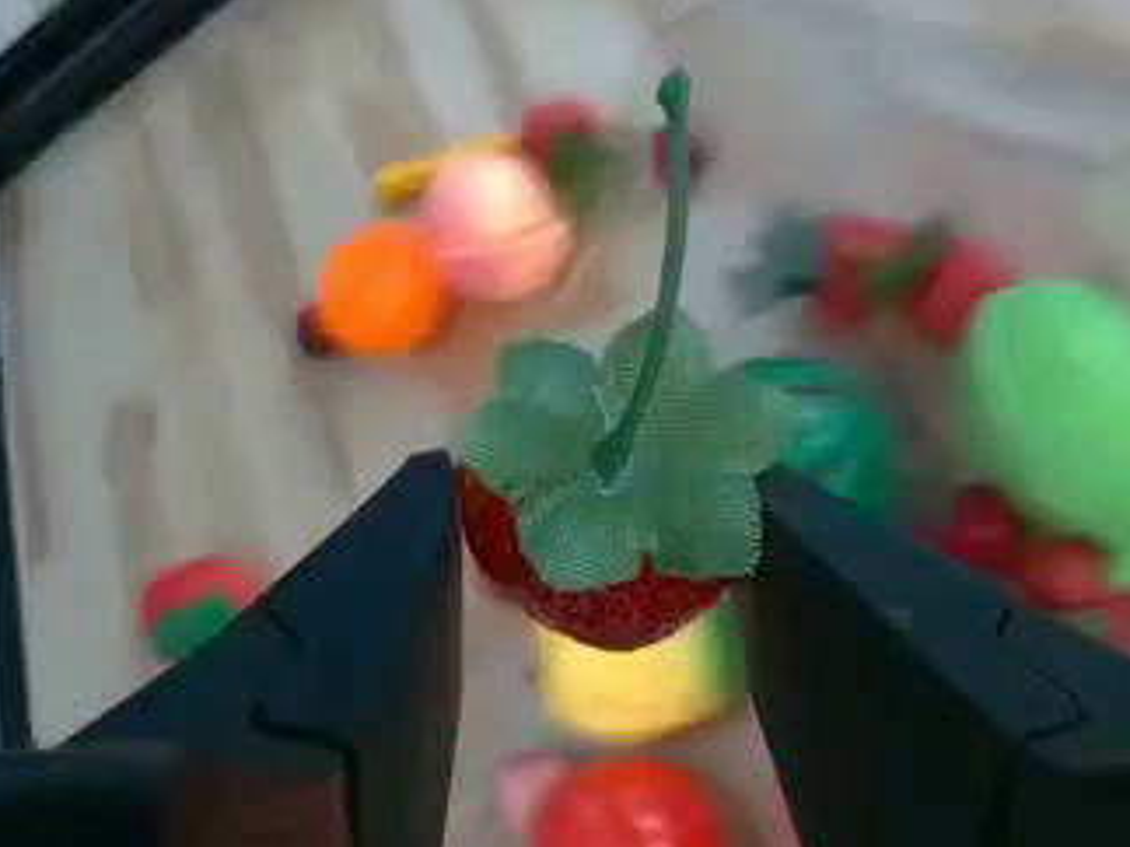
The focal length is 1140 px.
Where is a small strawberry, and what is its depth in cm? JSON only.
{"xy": [617, 453], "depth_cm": 9.3}
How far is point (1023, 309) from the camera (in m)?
0.290
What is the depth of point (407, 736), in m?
0.071
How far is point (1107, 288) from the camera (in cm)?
32.3
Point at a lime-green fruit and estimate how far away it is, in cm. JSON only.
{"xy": [1068, 369], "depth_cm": 27.8}
